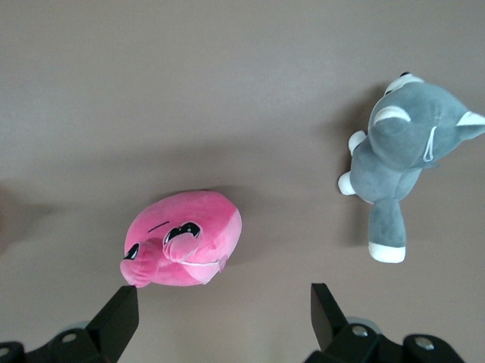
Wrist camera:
L/R offset to the pink toy from the tips (cm)?
6.2 cm left
What depth would a depth sensor at the camera report for the pink toy (cm)?
Approximately 34.3 cm
